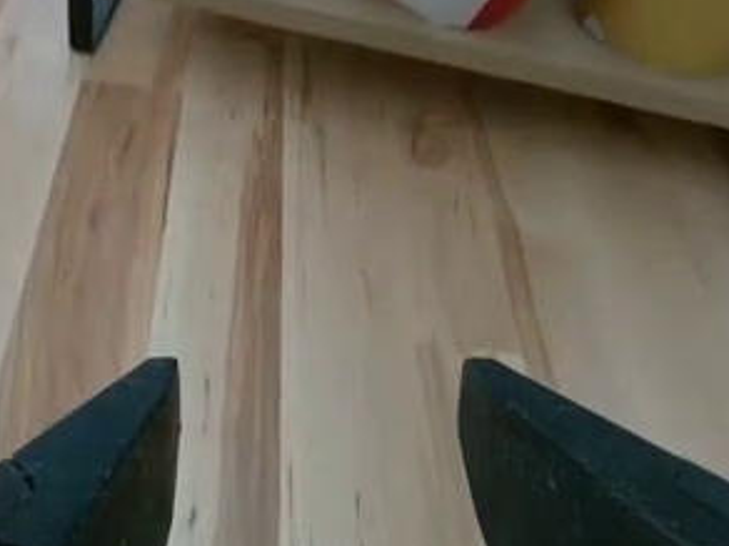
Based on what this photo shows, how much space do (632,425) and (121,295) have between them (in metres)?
0.183

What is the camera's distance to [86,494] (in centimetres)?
6.5

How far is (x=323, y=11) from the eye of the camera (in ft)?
1.100

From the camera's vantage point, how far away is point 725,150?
42.7cm

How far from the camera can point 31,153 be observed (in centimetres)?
29.8

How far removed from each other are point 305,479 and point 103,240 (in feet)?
0.367

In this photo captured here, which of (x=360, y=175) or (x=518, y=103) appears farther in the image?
(x=518, y=103)

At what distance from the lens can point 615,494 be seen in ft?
0.241

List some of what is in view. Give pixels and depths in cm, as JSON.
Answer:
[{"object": "shelf", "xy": [528, 46], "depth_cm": 35.8}]

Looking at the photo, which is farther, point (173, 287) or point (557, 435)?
point (173, 287)

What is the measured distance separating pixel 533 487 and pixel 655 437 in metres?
0.226

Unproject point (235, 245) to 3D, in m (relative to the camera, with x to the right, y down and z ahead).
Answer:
(-0.048, -0.010, 0.297)

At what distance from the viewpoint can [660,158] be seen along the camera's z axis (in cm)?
40.9

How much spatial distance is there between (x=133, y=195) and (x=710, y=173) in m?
0.276

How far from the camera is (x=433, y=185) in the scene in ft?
1.148

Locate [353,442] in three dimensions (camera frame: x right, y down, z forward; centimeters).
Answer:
(-0.5, 5.4, 25.9)

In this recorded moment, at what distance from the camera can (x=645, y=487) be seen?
0.242 ft

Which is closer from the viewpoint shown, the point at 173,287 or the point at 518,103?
the point at 173,287
